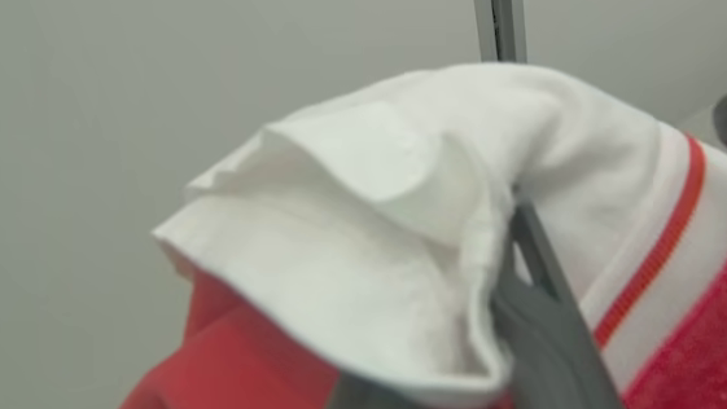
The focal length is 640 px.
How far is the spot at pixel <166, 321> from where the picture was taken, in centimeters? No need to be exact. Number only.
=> 68
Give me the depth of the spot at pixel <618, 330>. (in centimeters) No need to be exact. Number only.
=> 9
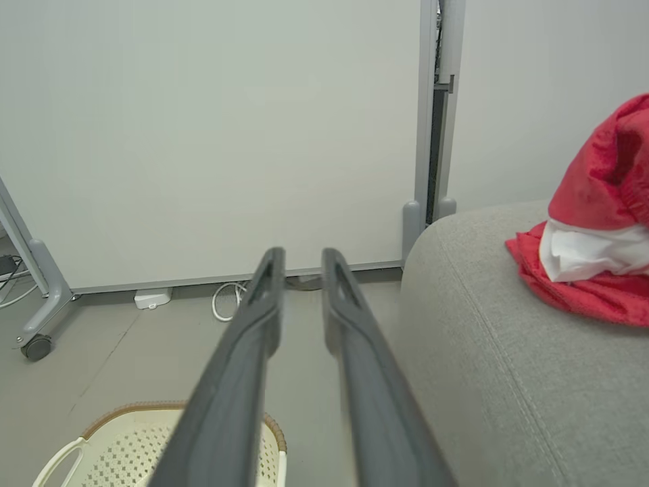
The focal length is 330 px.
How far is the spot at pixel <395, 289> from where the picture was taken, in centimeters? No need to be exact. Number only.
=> 89
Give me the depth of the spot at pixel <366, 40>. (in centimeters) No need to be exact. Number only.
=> 61
